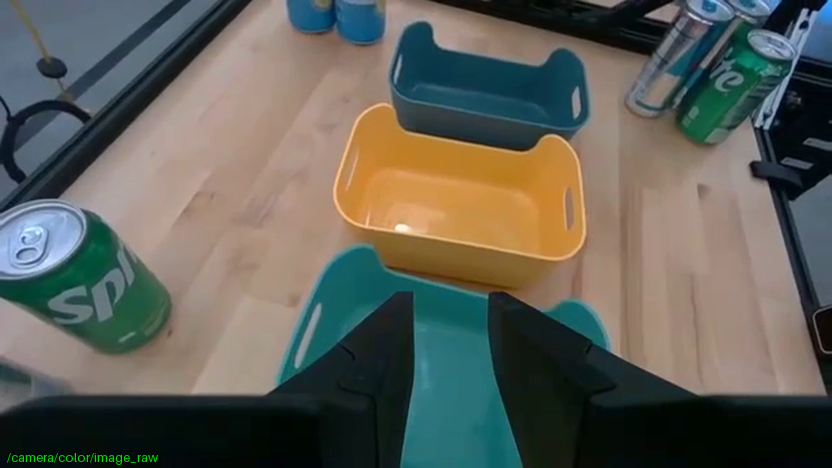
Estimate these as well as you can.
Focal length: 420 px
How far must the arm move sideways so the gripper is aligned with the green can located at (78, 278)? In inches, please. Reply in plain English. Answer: Roughly 8.4 inches left for the green can located at (78, 278).
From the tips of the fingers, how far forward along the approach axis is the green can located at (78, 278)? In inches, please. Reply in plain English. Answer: Around 5.0 inches to go.
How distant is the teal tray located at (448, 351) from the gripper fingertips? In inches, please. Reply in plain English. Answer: About 10.2 inches.
